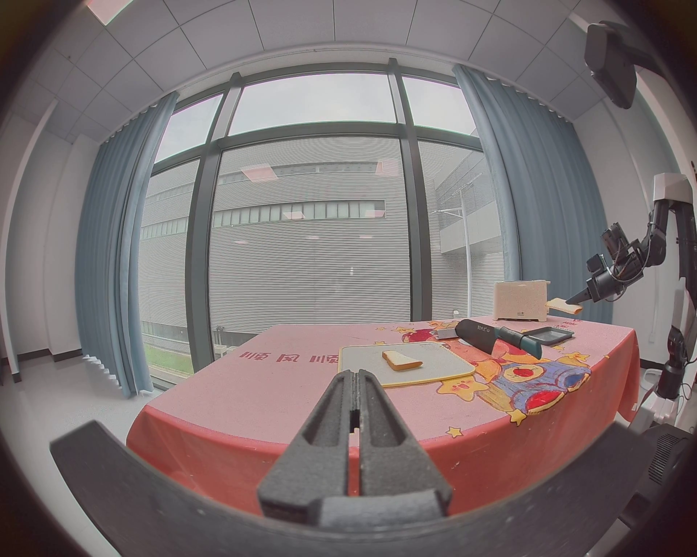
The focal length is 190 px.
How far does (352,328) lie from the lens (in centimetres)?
66.2

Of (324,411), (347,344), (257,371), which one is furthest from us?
(347,344)

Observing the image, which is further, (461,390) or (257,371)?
(257,371)

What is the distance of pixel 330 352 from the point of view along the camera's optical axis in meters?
0.438

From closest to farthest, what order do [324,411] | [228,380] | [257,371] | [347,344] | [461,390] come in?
1. [324,411]
2. [461,390]
3. [228,380]
4. [257,371]
5. [347,344]

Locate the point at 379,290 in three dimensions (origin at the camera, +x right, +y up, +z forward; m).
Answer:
(0.199, -0.084, 1.175)

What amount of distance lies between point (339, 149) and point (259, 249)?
0.884 meters

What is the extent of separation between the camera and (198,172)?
1.023 metres

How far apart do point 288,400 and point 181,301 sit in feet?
4.707

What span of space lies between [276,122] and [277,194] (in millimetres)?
663

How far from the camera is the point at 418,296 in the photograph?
3.482 ft

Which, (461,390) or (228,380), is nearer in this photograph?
(461,390)

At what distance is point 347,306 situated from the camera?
1.174 metres

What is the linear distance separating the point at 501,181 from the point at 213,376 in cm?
161.0

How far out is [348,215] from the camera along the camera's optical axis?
1177 mm

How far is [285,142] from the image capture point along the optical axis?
1178 mm

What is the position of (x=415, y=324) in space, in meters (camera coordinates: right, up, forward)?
(0.262, -0.182, 0.696)

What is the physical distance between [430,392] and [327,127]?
1.545 m

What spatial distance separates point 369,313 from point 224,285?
1003 millimetres

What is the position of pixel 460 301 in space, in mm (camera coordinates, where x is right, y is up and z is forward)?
(751, -165, 1148)

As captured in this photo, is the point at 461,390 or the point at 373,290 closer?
the point at 461,390

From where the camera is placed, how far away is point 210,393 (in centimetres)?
22.8

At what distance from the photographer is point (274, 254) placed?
1.176m
